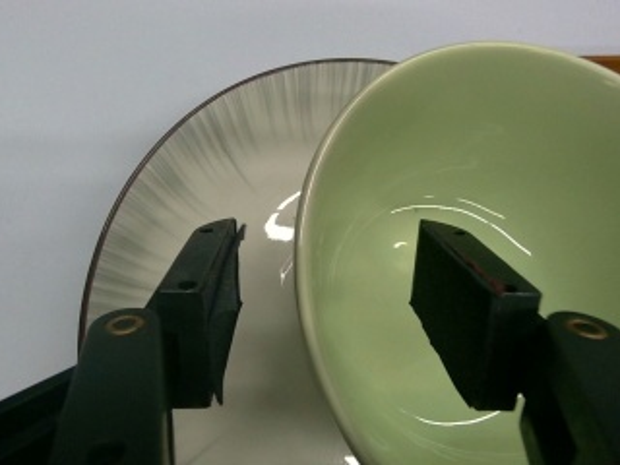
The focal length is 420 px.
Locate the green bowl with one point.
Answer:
(504, 252)

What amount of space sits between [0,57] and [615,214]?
0.221 meters

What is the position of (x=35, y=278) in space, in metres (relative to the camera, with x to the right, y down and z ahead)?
(-0.092, 0.015, 0.135)

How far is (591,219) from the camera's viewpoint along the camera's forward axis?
137 millimetres

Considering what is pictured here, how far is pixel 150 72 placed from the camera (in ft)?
0.540

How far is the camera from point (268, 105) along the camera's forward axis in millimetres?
149

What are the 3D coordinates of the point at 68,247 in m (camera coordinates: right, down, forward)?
(-0.083, 0.005, 0.140)

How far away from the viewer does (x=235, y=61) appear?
0.174m

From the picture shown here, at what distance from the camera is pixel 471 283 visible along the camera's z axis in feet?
0.256

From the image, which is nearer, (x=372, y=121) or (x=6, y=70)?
(x=372, y=121)

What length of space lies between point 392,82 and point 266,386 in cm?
10.1

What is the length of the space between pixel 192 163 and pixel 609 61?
0.200 meters

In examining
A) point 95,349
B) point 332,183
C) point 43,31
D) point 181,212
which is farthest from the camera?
point 43,31

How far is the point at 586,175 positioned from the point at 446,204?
4.1cm

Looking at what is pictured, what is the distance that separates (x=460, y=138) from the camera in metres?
0.132

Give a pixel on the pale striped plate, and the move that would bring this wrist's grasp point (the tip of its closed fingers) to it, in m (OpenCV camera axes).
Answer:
(196, 183), offset (-0.042, -0.024, 0.028)

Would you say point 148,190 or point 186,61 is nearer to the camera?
point 148,190

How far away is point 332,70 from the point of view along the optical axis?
0.152m

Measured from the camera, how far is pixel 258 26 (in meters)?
0.181
